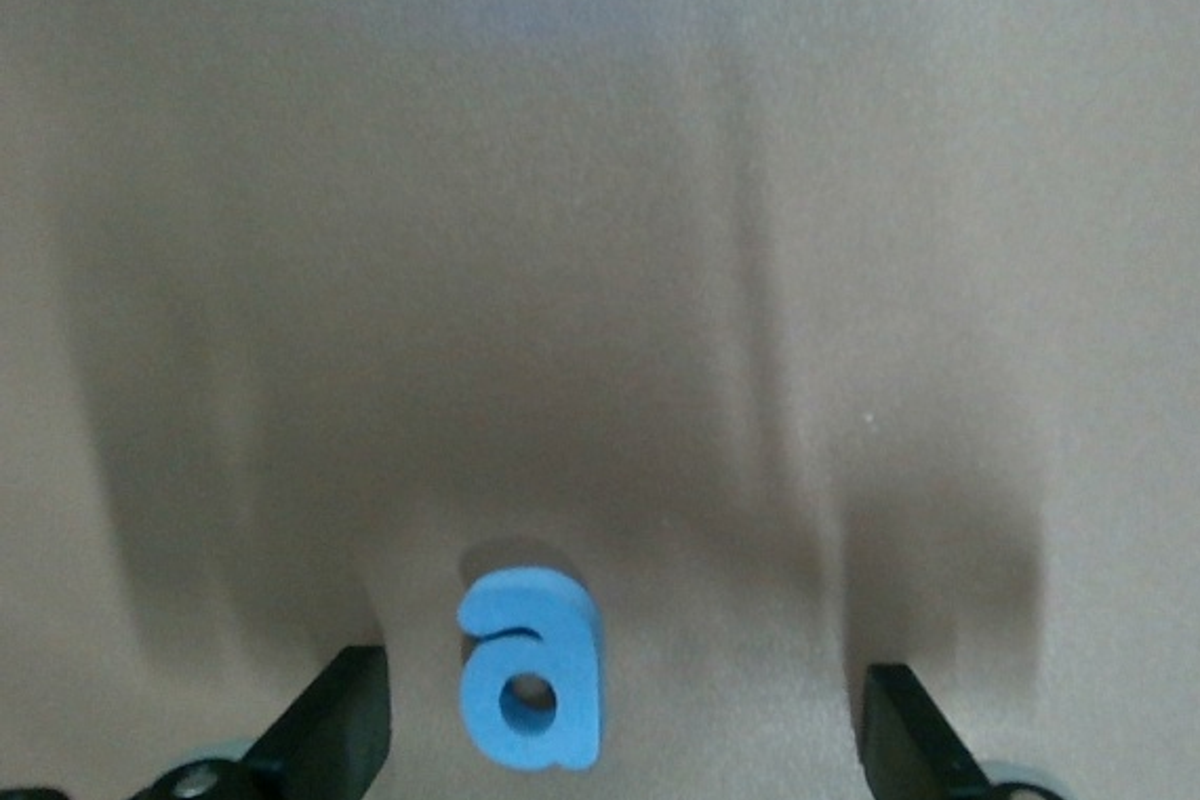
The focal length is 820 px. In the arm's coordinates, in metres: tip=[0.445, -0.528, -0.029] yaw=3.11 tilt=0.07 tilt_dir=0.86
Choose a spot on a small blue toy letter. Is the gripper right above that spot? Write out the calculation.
Small blue toy letter: pixel (535, 624)
Where the gripper would land: (628, 694)
Gap right in the image ≈ -0.012 m
Gap up in the image ≈ 0.027 m
Image right, in the arm's axes = (cos(yaw), sin(yaw)) = (cos(3.11), sin(3.11)) = (-1.000, 0.032)
Image up, in the arm's axes = (-sin(yaw), cos(yaw)) = (-0.032, -1.000)
Move = gap right × image right + gap up × image up = -0.012 × (-1.000, 0.032) + 0.027 × (-0.032, -1.000) = (0.011, -0.027) m
Goal = tip + move = (0.445, -0.528) + (0.011, -0.027) = (0.456, -0.555) m
Length of the move = √(0.011² + (-0.027)²) = 0.029 m
Lined up (within 0.02 m)? 0.029 ≥ 0.02, so no
